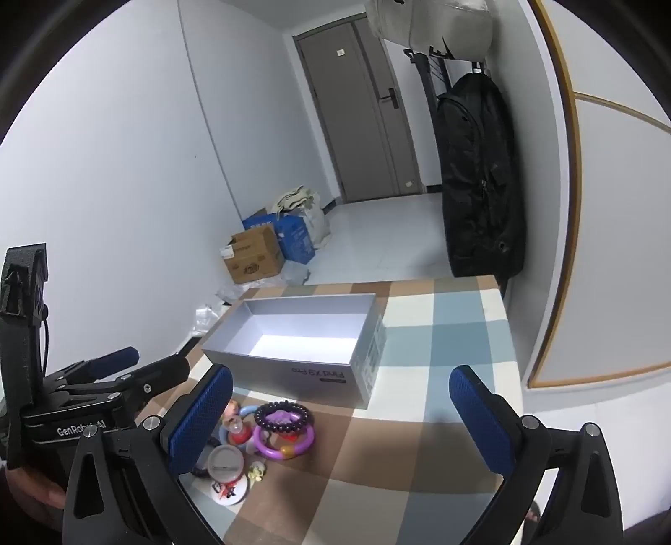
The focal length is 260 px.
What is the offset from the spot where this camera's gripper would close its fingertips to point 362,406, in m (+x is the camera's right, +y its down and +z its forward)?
(0.017, 0.067, 0.088)

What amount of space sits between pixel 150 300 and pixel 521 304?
4.218 ft

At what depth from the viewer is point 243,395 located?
0.277 m

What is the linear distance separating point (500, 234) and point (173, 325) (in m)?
1.217

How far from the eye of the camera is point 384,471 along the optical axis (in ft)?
0.527

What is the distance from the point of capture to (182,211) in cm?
102.4

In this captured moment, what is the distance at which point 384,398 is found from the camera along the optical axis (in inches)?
8.80

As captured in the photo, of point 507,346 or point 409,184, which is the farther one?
point 409,184

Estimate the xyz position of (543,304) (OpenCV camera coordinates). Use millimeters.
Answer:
(348, 24, 350)

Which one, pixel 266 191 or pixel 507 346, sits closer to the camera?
pixel 507 346

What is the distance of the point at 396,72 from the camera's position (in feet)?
5.485

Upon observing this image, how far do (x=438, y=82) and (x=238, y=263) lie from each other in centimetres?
217.6

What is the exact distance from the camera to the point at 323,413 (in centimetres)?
22.8

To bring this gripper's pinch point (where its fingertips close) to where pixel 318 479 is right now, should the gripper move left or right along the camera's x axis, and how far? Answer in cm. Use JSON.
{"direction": "left", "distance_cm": 2.1}

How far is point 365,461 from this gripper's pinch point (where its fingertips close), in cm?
10.9

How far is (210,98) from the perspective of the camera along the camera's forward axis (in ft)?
3.520

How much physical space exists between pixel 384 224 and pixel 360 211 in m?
0.589

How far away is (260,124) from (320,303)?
1803mm

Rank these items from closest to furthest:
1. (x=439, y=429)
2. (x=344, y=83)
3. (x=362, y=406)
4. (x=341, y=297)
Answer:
(x=439, y=429), (x=362, y=406), (x=341, y=297), (x=344, y=83)

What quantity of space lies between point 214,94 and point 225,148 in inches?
15.75

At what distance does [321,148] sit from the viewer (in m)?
2.306

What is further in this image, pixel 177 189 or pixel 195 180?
pixel 195 180

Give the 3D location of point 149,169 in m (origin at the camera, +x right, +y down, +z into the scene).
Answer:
(-0.870, -0.548, 0.829)

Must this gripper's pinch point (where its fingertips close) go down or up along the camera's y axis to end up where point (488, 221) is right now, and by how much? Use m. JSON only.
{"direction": "up", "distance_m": 0.162}

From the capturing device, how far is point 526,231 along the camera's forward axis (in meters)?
0.399

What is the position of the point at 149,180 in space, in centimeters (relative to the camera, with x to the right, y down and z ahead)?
(-86.4, -49.7, 83.4)

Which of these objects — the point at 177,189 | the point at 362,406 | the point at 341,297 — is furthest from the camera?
the point at 177,189
